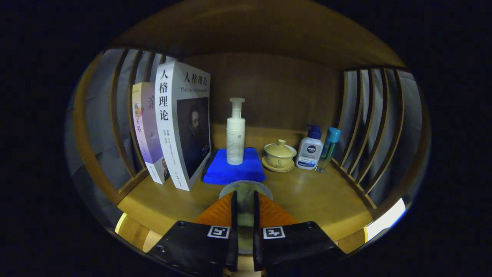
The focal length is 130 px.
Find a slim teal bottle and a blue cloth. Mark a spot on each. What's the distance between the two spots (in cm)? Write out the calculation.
Slim teal bottle: pixel (333, 133), depth ≈ 25.2 cm
Blue cloth: pixel (223, 173), depth ≈ 25.2 cm
Difference across the image ≈ 27.7 cm
Depth difference = 25.2 − 25.2 = 0.0 cm
Distance = √(difference across the image² + depth difference²) = √(27.7² + 0.0²) = 27.7 cm
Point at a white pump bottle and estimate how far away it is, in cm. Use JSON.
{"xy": [236, 122], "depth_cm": 26.2}
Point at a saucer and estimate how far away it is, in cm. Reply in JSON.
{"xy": [267, 166], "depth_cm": 29.9}
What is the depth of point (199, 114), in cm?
24.7
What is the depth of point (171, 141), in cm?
16.9
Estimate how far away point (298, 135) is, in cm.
37.4
